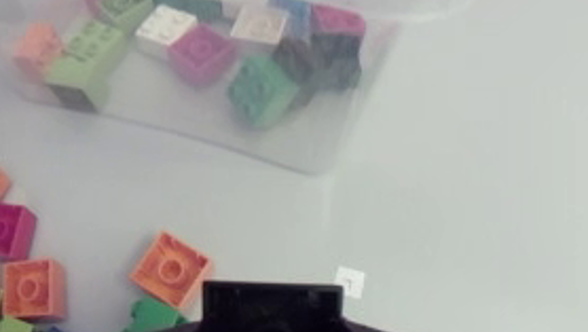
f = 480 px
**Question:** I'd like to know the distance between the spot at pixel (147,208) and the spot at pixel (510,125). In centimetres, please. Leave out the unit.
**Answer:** 24.6

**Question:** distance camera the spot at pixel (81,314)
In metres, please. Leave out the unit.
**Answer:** 0.241

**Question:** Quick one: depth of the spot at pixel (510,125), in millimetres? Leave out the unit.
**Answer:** 312

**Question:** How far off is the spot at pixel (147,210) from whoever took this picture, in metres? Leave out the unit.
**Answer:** 0.272

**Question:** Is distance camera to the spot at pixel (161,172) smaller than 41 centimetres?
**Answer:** yes

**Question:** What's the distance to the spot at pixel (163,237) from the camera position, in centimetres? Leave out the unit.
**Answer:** 24.3

